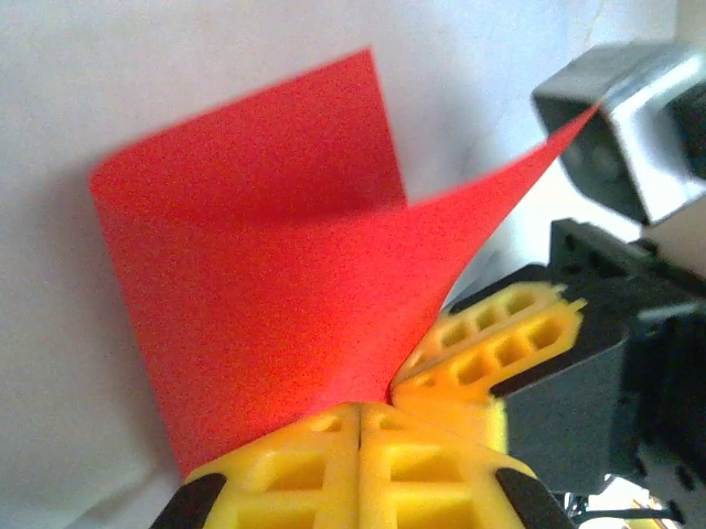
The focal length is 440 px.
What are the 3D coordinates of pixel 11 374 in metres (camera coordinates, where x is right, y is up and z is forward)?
(-0.054, -0.018, 0.068)

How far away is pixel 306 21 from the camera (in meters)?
0.100

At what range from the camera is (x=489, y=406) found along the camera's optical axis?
0.115 m

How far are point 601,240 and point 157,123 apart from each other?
0.488 ft

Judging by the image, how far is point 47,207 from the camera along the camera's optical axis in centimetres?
6.9

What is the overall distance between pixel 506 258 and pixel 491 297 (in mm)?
57

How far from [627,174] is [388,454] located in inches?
3.52

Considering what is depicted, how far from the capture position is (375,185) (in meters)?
0.126

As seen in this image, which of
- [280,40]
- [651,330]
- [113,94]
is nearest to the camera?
[113,94]

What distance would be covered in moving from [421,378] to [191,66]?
0.104 meters

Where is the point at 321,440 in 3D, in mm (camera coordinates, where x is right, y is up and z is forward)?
(-5, -30, 74)

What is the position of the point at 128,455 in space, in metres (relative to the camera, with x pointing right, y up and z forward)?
(-0.044, -0.037, 0.084)

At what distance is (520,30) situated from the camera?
18.0cm

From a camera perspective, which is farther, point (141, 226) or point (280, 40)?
point (280, 40)

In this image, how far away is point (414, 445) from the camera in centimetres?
7.2

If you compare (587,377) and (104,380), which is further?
(587,377)

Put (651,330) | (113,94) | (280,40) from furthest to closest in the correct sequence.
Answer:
(651,330), (280,40), (113,94)

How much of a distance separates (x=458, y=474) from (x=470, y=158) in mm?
125

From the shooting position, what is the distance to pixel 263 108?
9.5 cm

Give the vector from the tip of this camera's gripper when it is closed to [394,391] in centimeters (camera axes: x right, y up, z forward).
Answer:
(1.1, -0.6, 4.4)

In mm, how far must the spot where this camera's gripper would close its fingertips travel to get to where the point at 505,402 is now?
44

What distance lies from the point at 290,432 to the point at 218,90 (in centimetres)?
6.8

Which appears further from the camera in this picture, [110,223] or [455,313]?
[455,313]

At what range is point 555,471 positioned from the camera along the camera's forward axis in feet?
0.417

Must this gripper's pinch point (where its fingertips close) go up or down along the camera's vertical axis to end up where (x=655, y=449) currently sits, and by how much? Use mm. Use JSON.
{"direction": "down", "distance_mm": 22}

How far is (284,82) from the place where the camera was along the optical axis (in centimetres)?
9.8

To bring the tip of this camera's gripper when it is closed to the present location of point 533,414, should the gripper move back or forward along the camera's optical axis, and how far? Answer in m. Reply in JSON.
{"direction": "forward", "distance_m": 0.024}
